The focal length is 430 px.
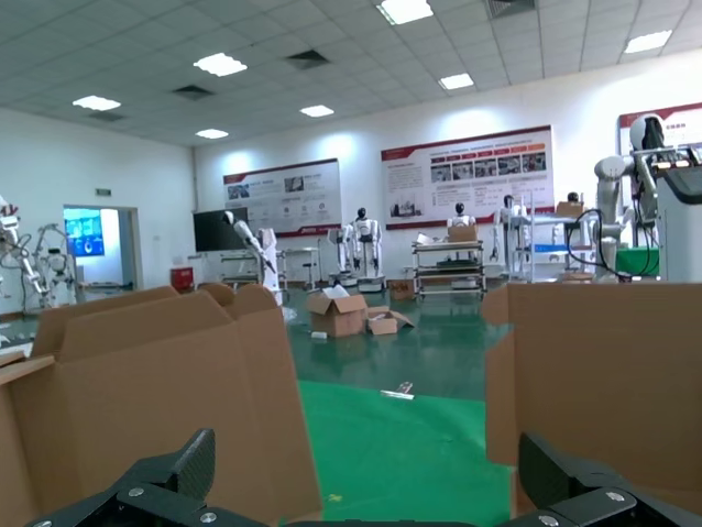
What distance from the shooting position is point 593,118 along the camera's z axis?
5.107 metres

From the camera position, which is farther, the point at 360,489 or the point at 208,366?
the point at 360,489

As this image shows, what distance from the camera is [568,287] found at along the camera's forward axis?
0.464 meters

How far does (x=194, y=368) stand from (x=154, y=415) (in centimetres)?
5.4

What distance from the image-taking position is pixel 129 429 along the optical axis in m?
0.387

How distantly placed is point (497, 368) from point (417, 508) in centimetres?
19.3

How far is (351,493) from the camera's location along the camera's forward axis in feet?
1.808

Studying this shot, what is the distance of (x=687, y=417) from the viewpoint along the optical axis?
435mm

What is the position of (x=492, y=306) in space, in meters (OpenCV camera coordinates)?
(0.163, 0.050, 0.497)

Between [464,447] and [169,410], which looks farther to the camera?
[464,447]

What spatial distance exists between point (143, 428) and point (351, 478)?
1.010 feet

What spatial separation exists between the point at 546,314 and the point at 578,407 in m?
0.108

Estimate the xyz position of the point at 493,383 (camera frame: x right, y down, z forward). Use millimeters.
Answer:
(165, 139, 498)

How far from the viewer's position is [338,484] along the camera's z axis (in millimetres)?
573

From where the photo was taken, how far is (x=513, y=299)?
0.486 meters

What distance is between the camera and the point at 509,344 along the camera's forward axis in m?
0.489

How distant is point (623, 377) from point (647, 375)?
22 millimetres

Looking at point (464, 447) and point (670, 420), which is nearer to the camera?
point (670, 420)

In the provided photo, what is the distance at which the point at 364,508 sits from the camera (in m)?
0.519

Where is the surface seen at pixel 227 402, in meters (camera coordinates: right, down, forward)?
(-0.118, 0.132, 0.410)

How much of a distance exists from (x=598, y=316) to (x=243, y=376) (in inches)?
14.66
